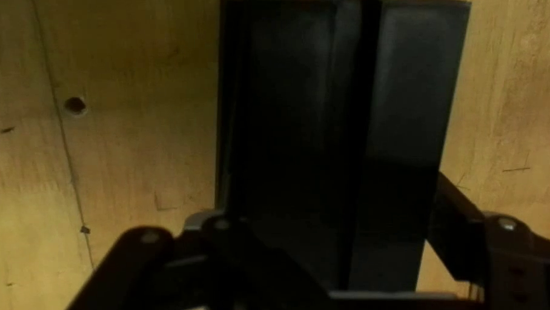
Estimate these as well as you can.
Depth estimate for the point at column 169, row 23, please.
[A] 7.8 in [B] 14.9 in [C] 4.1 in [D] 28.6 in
A
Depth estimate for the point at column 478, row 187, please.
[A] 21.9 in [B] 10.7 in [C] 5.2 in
B
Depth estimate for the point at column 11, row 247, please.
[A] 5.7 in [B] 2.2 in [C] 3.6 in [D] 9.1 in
D
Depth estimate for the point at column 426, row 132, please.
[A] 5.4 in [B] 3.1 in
A
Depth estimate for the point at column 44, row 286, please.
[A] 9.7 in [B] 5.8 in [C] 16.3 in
A
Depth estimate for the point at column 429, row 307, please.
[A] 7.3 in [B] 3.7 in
B
